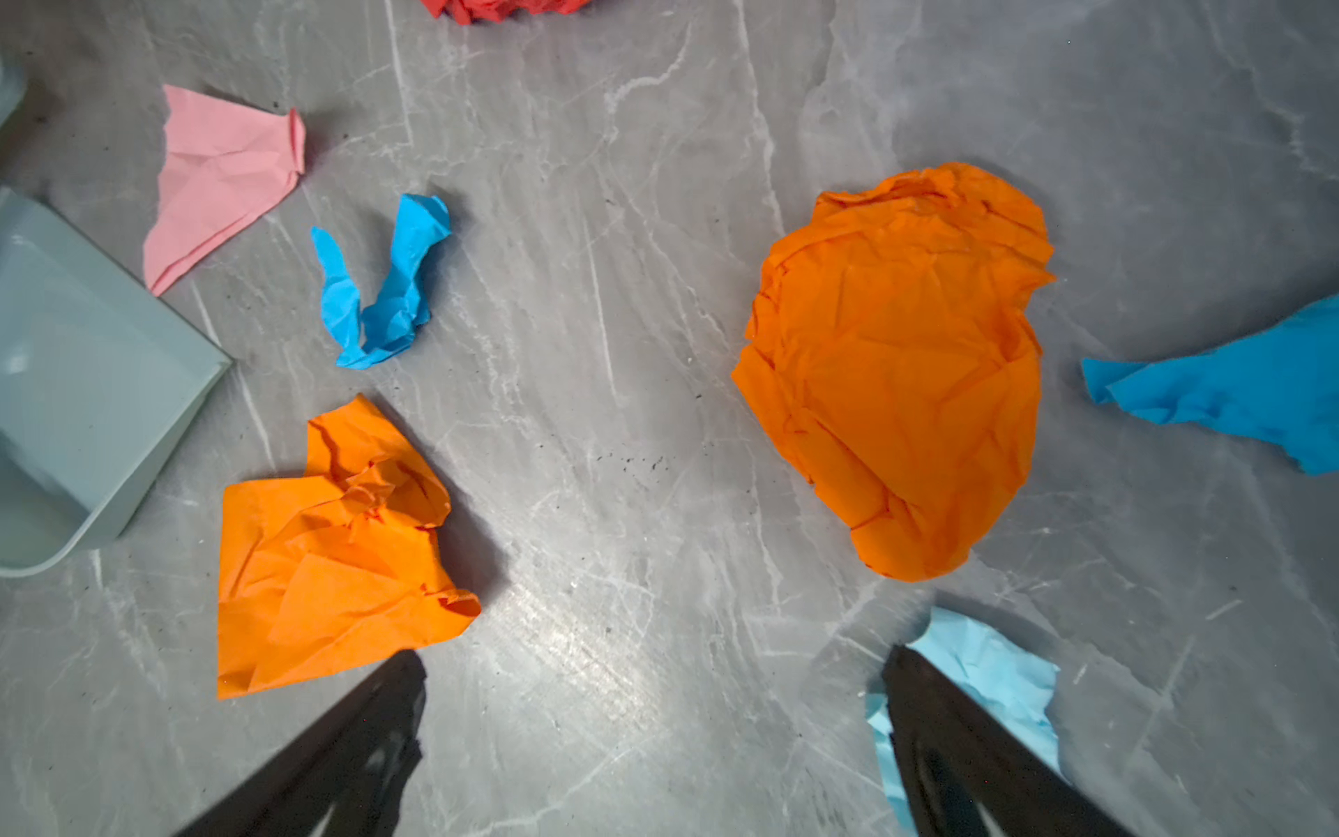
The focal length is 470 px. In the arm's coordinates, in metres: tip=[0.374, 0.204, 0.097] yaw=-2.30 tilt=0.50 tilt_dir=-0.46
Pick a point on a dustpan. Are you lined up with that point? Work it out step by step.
Dustpan: pixel (109, 370)
Where the gripper would land: (679, 552)
Error right in the picture ≈ -0.255 m
Error up in the picture ≈ 0.067 m
Picture right, in the arm's axes = (cos(yaw), sin(yaw)) = (cos(-2.30), sin(-2.30)) = (-0.666, -0.746)
Picture up, in the arm's axes = (-sin(yaw), cos(yaw)) = (0.746, -0.666)
Move = error right × picture right + error up × picture up = -0.255 × (-0.666, -0.746) + 0.067 × (0.746, -0.666) = (0.220, 0.146) m
New position = tip + move = (0.374, 0.204) + (0.220, 0.146) = (0.594, 0.350) m
Length of the move = √(0.220² + 0.146²) = 0.264 m
Lined up (within 0.02 m)? 0.264 ≥ 0.02, so no
